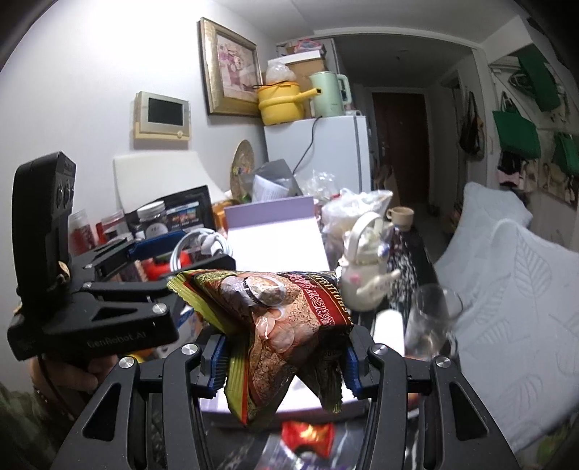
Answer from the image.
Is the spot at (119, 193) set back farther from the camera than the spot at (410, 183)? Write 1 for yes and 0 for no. 0
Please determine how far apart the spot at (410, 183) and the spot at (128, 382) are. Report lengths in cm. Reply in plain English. 398.1 centimetres or so.
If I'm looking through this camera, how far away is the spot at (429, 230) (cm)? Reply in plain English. The depth is 239.2 centimetres.
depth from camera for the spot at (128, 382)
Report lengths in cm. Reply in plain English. 5.2 centimetres or so.
